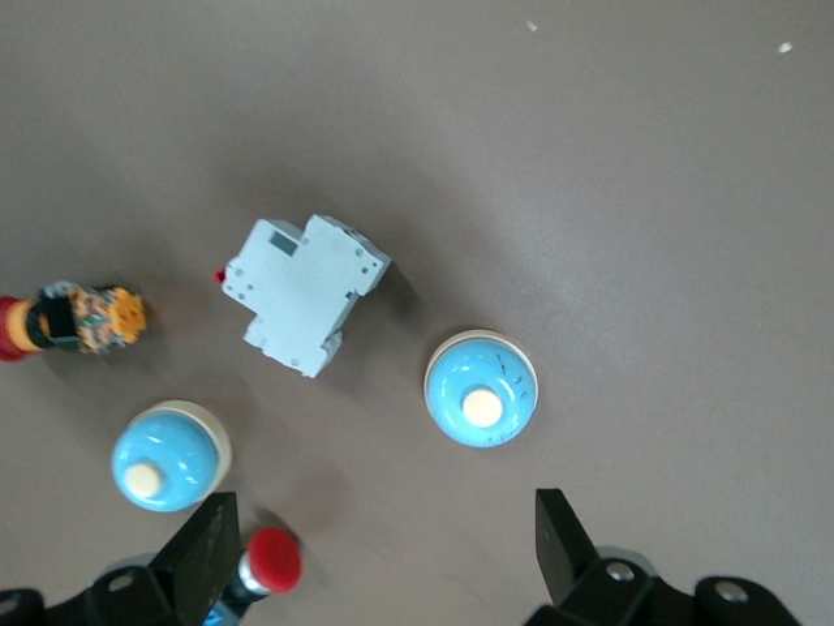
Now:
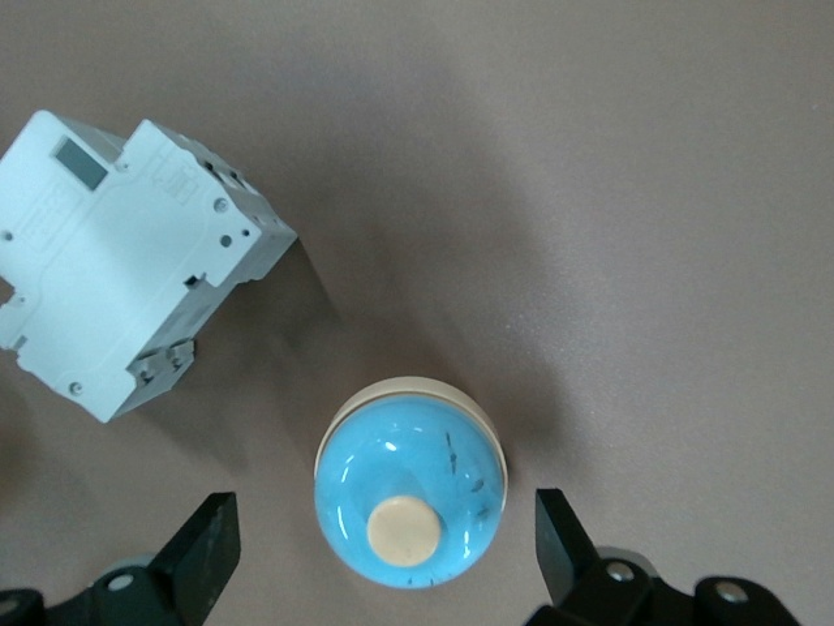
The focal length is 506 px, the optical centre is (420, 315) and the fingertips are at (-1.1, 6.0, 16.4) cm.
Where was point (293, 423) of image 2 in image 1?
[405, 368]
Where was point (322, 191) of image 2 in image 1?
[401, 231]
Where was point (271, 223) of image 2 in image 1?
[381, 255]
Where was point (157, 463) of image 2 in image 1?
[328, 404]
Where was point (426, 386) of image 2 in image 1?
[481, 333]
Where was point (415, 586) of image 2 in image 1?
[493, 443]
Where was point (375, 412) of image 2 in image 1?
[454, 352]
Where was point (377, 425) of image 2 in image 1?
[456, 359]
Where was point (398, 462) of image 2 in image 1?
[472, 375]
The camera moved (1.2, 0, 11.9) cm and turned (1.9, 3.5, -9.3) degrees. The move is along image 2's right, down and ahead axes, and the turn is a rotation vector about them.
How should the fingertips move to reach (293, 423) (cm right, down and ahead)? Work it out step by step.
Match in image 1: (405, 368)
Lens distortion: small
Without the rotation = (405, 368) rotated by (-1.9, -3.5, 9.3) degrees = (364, 380)
Disparity in x = 364 - 293 = 71 px
Pixels from centre = 364 - 420 = -56 px
Depth = (focal length * move right - pixels from centre * move ahead) / disparity = (506 * 1.2 - (-56) * 11.9) / 71 = (607.2 - (-666.4)) / 71 = 1273.6 / 71 = 17.9 cm
Right of the camera = (x - centre x) * depth / focal length = (293 - 420) * 17.9 / 506 = -4.5 cm
Down from the camera = (y - centre y) * depth / focal length = (423 - 315) * 17.9 / 506 = 3.8 cm
From the fingertips = (right, down, depth) - fingertips = (-4.5, 3.8, 17.9) - (-1.1, 6.0, 16.4) = (-3.4, -2.2, 1.5) cm
Between the fingers? no
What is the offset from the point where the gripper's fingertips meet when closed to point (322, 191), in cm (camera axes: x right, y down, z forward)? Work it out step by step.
Match in image 1: (401, 231)
Lens distortion: small
Without the rotation = (401, 231) rotated by (-1.9, -3.5, 9.3) degrees = (383, 243)
Disparity in x = 383 - 322 = 61 px
Pixels from centre = 383 - 420 = -37 px
Depth = (focal length * move right - pixels from centre * move ahead) / disparity = (506 * 1.2 - (-37) * 11.9) / 61 = (607.2 - (-440.3)) / 61 = 1047.5 / 61 = 17.2 cm
Right of the camera = (x - centre x) * depth / focal length = (322 - 420) * 17.2 / 506 = -3.3 cm
Down from the camera = (y - centre y) * depth / focal length = (191 - 315) * 17.2 / 506 = -4.2 cm
From the fingertips = (right, down, depth) - fingertips = (-3.3, -4.2, 17.2) - (-1.1, 6.0, 16.4) = (-2.2, -10.2, 0.8) cm
Between the fingers? no
